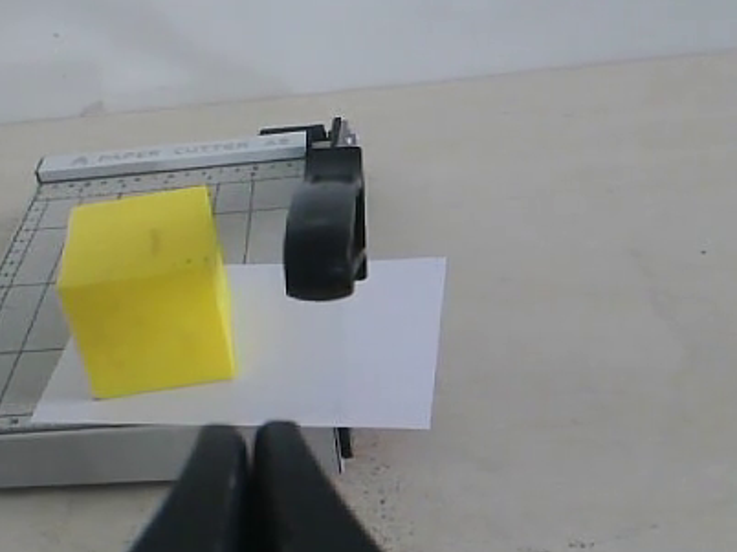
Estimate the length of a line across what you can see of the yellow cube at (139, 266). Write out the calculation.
Physical size ~ 8.1 cm
Endpoints: (128, 199), (159, 389)
Size in the image = sqrt((159 - 128)**2 + (389 - 199)**2) = 193 px
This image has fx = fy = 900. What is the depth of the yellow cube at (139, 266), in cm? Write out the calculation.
Depth = focal length * physical size / size in the image = 900 * 8.1 / 193 = 37.8 cm
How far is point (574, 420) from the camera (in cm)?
38.0
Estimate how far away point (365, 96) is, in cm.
64.7
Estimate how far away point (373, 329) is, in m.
0.389
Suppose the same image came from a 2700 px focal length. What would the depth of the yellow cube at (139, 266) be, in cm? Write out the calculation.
Depth = focal length * physical size / size in the image = 2700 * 8.1 / 193 = 113.3 cm
